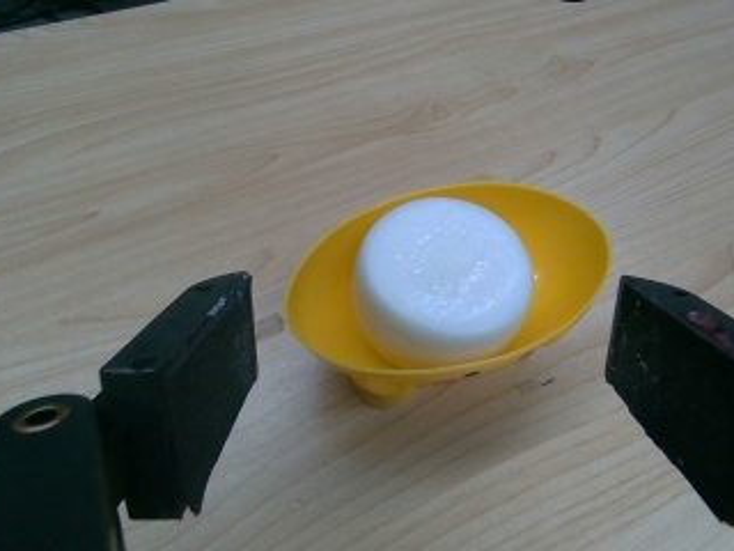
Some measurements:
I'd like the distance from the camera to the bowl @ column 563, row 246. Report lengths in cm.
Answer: 20.3
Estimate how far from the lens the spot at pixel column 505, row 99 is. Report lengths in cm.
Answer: 31.8
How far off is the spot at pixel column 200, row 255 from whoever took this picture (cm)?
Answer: 24.9
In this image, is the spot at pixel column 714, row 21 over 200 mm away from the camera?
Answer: Yes
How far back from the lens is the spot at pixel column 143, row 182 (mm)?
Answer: 272
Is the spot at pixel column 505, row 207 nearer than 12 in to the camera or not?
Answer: Yes
